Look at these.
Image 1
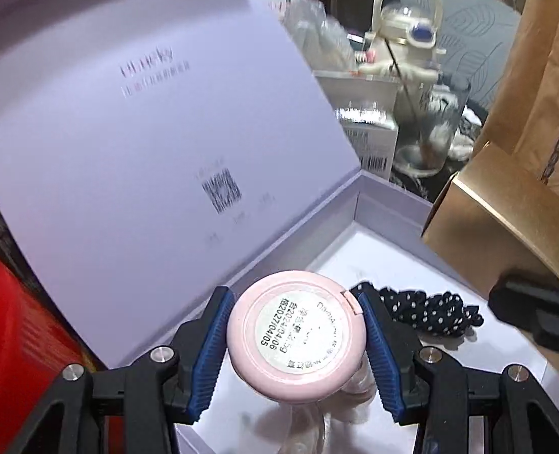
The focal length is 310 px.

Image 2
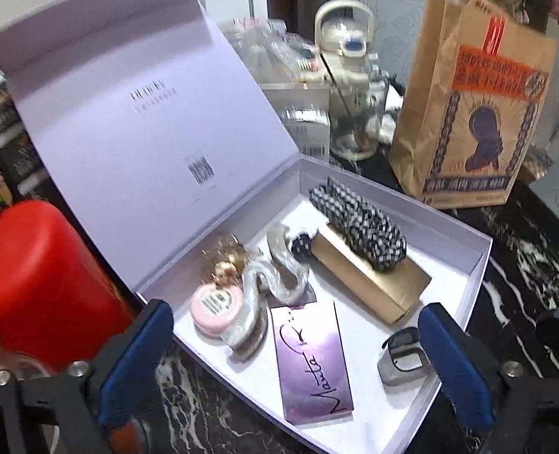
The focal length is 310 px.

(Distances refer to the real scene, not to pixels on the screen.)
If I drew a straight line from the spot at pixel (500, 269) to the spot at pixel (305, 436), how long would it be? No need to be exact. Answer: 11 inches.
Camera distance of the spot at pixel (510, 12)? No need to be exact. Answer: 55 inches.
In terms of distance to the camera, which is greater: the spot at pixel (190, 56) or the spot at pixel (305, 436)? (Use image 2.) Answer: The spot at pixel (190, 56).
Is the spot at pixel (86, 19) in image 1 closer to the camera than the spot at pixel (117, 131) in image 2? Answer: Yes.
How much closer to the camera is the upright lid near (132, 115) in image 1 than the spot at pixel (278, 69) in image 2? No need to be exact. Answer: 10 inches.
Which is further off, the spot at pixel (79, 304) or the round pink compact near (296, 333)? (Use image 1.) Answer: The spot at pixel (79, 304).
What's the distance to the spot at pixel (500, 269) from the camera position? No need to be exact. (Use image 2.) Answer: 11 inches.
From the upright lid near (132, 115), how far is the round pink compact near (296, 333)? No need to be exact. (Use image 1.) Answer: 5 inches.
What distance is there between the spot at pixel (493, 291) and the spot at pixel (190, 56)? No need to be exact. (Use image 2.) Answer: 15 inches.
